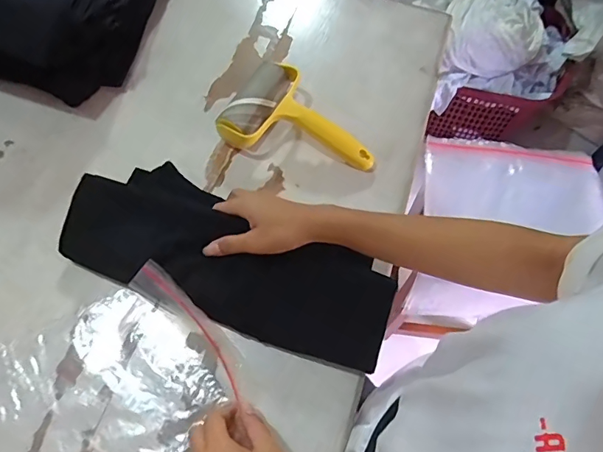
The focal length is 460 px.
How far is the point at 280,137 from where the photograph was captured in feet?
1.82

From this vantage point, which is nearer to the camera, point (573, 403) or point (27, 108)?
point (573, 403)

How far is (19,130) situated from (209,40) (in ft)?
0.88

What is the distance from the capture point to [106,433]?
41.8cm

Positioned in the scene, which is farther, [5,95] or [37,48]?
[5,95]

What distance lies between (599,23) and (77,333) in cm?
158.4

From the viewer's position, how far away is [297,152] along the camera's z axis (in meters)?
0.55

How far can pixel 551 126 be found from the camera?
1.48 metres

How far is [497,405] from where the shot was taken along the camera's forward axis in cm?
22.1

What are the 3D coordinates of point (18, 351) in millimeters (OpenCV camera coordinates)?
(-278, 123, 449)

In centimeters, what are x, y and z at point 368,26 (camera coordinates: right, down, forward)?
(9.1, -27.3, 62.8)

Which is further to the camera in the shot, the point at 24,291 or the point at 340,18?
the point at 340,18

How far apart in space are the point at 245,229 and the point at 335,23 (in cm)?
35.3

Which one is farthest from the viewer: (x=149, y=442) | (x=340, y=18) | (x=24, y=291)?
(x=340, y=18)

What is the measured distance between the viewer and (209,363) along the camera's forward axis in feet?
1.45

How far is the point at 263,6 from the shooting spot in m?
0.65

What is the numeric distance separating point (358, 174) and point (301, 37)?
0.23 metres

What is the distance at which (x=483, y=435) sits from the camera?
21.8 centimetres

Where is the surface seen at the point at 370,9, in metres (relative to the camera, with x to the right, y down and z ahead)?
(0.096, -0.300, 0.636)

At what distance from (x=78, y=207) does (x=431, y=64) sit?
454 millimetres

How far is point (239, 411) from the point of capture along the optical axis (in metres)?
0.40

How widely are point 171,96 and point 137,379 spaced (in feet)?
1.14

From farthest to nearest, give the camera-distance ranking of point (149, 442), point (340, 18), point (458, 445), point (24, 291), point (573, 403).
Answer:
point (340, 18) > point (24, 291) > point (149, 442) > point (458, 445) > point (573, 403)
